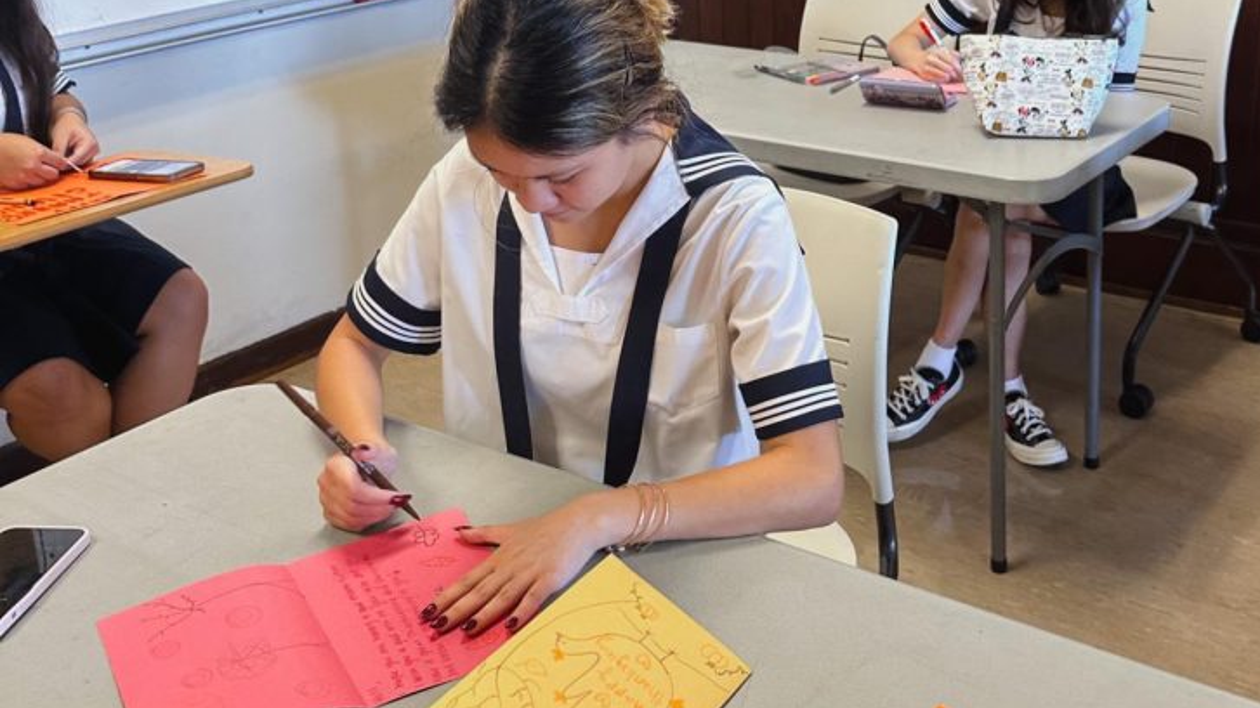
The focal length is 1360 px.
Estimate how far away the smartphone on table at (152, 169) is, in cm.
212.3
